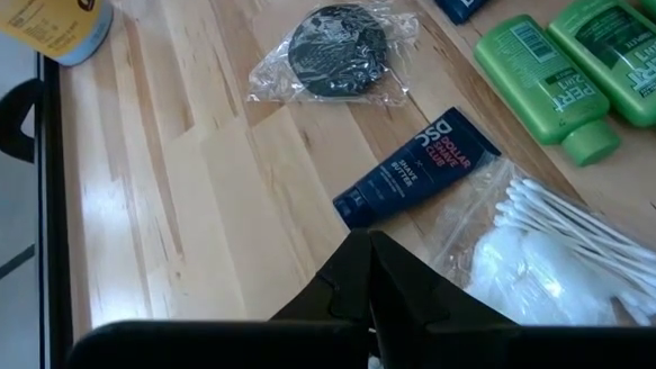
Ranking the spot at pixel [500, 279] and the spot at pixel [532, 153] by distance from the camera, which comes out farther?
The spot at pixel [532, 153].
Depth of the spot at pixel [428, 129] from the viewer?
23.4 centimetres.
Work out how far the spot at pixel [171, 126] is from the camera's viewpoint.
36.4 centimetres.
Tell me the distance from the viewpoint to the spot at pixel [322, 282].
7.1 centimetres.
